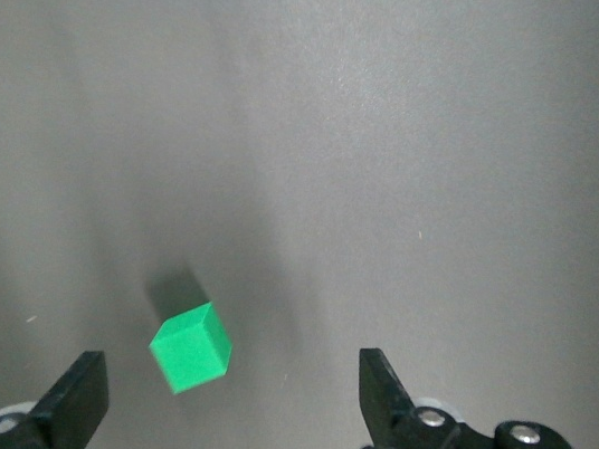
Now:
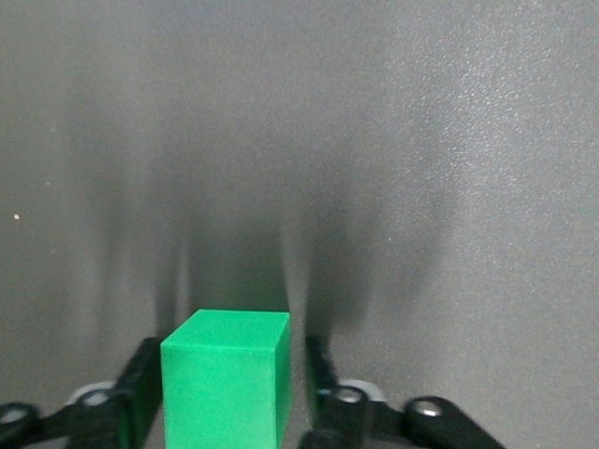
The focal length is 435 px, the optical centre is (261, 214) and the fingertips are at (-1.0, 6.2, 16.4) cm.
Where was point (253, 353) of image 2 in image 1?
[194, 329]
